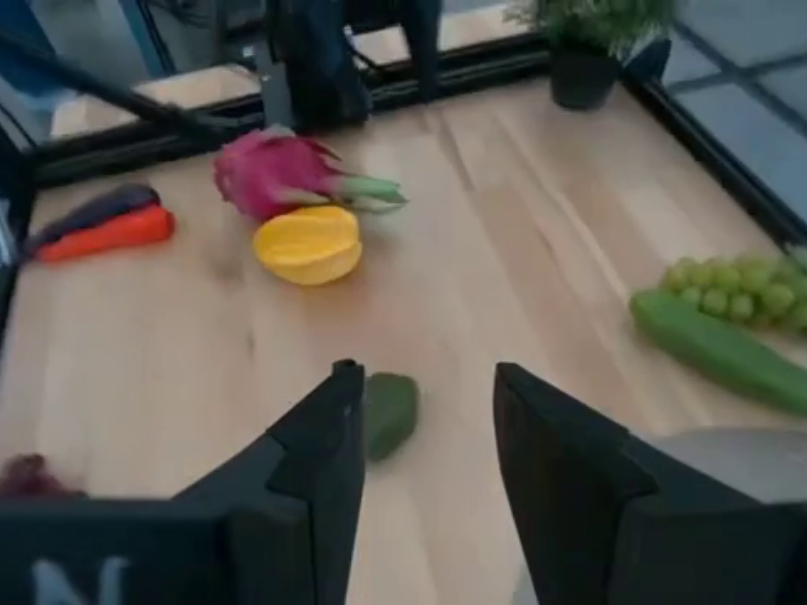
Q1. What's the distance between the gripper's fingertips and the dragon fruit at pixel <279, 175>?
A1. Around 42.8 cm to the dragon fruit at pixel <279, 175>.

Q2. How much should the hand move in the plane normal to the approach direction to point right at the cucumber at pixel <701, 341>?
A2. In the gripper frame, pointing the fingers straight at the cucumber at pixel <701, 341> calls for a shift of 23.8 cm right and 11.4 cm down.

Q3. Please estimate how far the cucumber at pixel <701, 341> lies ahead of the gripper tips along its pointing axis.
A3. That'd be 27.4 cm.

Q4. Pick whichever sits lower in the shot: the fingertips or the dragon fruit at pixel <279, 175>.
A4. In the shot, the fingertips appear lower than the dragon fruit at pixel <279, 175>.

